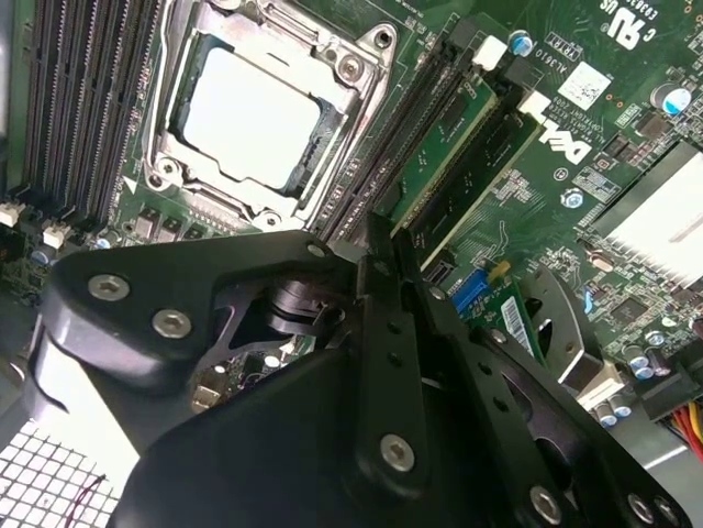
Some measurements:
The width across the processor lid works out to 4.4 cm.
